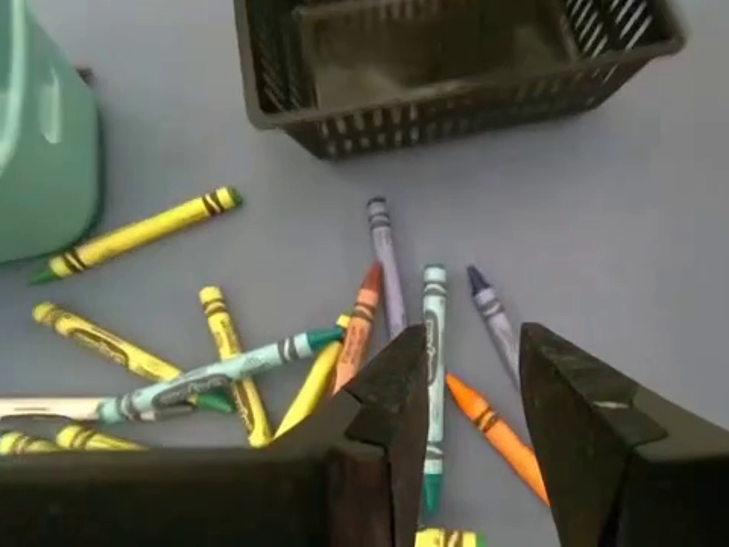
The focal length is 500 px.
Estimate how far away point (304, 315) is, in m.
0.200
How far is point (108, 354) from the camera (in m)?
0.191
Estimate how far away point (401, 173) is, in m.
0.217
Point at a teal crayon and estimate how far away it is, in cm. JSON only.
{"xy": [164, 394], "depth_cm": 17.9}
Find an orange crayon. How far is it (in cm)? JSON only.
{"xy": [515, 453], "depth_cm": 17.8}
